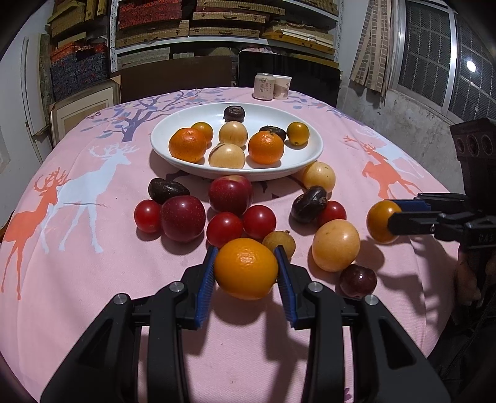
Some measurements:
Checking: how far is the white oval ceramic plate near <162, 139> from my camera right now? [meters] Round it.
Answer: 0.25 m
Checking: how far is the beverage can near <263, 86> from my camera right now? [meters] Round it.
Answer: 0.52 m
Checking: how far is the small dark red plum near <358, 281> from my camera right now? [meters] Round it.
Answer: 0.11 m
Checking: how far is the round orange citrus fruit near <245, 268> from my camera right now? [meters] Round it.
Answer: 0.09 m
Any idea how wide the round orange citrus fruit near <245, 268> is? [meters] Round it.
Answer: 0.03 m
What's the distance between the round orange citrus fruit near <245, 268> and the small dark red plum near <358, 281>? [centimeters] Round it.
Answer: 9 cm
